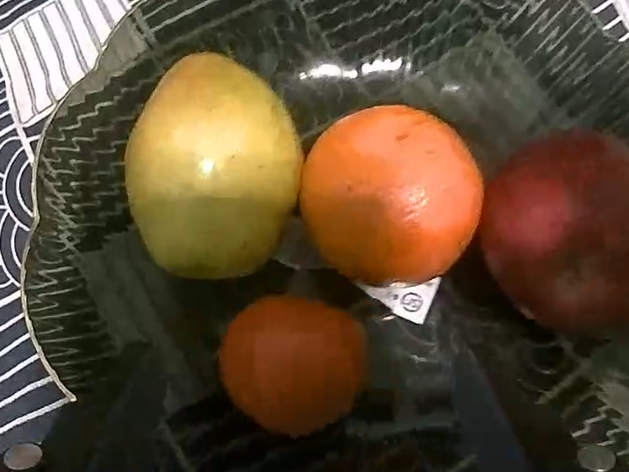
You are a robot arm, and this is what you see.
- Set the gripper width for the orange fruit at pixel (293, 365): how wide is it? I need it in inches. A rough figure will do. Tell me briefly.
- Maybe 2 inches.
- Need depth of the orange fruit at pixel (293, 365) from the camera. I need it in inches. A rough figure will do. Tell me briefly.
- Somewhere near 6 inches.
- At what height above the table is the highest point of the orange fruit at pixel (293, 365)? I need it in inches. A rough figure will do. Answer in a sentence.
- Its top is 1 inch up.
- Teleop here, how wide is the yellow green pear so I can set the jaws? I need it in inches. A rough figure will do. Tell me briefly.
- 2 inches, roughly.
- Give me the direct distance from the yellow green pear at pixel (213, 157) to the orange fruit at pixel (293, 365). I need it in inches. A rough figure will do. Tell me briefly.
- Close to 3 inches.
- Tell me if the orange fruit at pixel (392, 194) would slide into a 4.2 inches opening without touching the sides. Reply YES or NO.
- YES
